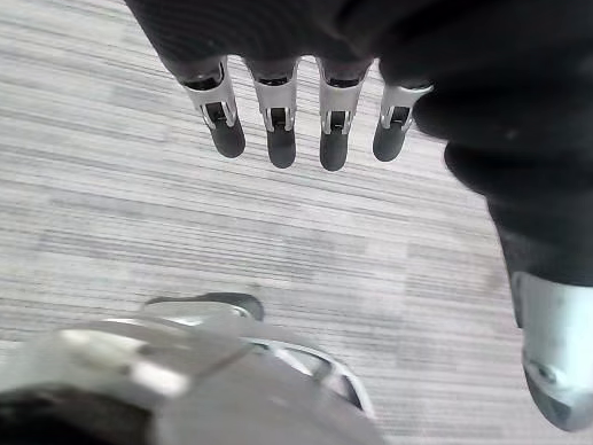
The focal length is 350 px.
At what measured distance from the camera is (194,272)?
54.5 cm

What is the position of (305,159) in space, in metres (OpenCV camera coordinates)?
(0.018, -0.110, 0.624)

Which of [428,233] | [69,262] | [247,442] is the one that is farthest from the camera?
[428,233]

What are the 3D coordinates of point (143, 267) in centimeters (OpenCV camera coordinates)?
(-22.5, 6.8, 52.8)

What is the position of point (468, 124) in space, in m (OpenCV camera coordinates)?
(0.031, -0.018, 0.062)

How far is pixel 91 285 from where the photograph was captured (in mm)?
511

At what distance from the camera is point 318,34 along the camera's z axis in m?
0.079

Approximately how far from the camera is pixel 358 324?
610 millimetres

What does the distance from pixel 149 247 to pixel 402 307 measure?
0.445 meters

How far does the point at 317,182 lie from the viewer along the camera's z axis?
0.622m

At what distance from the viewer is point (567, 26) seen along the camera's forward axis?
4.3cm

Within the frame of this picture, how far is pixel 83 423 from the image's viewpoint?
115 millimetres

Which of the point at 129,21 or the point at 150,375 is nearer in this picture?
the point at 150,375

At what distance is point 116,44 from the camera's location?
1.866ft

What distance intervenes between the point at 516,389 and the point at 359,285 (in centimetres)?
40.3

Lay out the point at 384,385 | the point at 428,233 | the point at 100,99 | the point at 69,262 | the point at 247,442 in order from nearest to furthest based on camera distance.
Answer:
the point at 247,442
the point at 69,262
the point at 100,99
the point at 384,385
the point at 428,233

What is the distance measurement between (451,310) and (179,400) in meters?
0.626

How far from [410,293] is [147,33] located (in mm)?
629

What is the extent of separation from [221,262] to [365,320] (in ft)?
0.902

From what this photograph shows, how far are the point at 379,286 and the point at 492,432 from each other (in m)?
0.380

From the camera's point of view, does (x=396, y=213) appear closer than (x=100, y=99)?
No

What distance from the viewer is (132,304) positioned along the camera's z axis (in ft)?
1.700

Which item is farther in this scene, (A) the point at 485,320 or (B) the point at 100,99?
(A) the point at 485,320
